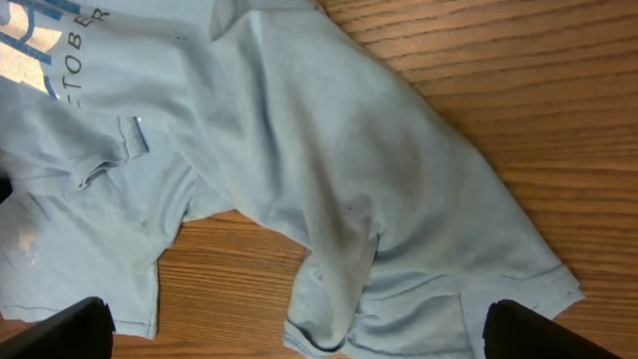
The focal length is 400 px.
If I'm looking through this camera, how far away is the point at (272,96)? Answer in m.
I'd say 0.249 metres.

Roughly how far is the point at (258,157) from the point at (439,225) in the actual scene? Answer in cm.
About 13.3 centimetres, straight-line.

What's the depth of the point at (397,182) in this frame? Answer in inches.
It's 11.0 inches away.

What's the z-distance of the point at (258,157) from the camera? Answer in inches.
Around 10.0 inches.

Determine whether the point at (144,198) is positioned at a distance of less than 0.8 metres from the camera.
Yes

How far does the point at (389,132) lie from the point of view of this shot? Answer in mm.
I'd say 272 millimetres.

